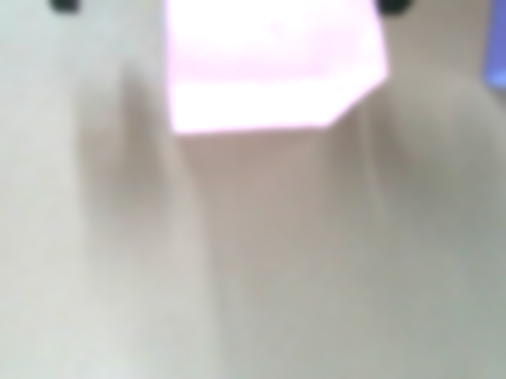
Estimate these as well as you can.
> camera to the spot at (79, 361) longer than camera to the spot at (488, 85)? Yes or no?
no
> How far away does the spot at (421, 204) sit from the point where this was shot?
20.0 centimeters
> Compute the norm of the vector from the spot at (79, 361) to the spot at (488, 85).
19.0 centimeters
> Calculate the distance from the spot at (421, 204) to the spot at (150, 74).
11.5 centimeters
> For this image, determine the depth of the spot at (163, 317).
18.3 centimeters
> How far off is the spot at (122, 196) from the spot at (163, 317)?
4.7 centimeters
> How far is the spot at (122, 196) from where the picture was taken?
18.5 centimeters
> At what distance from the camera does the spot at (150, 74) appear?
19.0 centimeters
